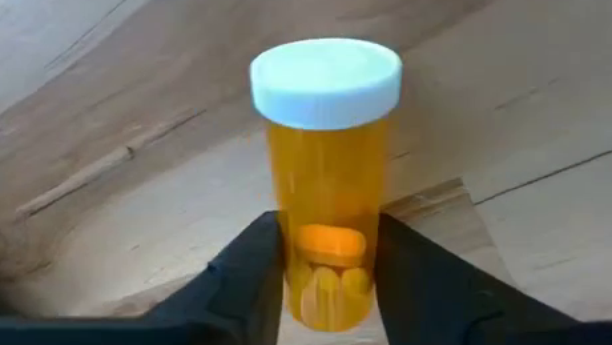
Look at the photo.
### How far is point <23, 19> from where the picture was taken (metres)? Format: JSON
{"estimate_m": 0.092}

### How far is point <256, 185> from where the picture was taken (metres)? Format: JSON
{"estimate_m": 0.105}

### How far is the orange medicine bottle at pixel <326, 184> from where the picture was taken (metres)? Format: JSON
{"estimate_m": 0.081}

### How far is point <43, 37> from where the picture was taken (metres)? Format: JSON
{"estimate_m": 0.094}

### How far is point <538, 76> from where the picture was taken (metres)? Format: JSON
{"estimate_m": 0.080}

